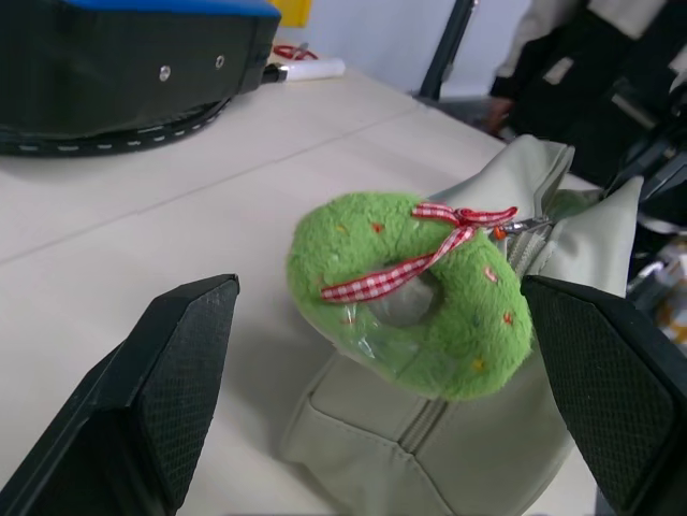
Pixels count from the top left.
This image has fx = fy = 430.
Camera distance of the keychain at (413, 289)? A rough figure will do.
~5 inches
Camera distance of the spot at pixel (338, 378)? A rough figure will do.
~7 inches
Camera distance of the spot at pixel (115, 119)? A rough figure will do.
~13 inches
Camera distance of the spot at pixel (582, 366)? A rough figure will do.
~3 inches
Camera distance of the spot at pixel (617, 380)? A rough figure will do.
~3 inches
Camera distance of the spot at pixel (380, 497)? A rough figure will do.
~7 inches
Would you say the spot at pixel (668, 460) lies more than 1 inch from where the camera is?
Yes
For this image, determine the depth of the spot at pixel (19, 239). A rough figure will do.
~11 inches
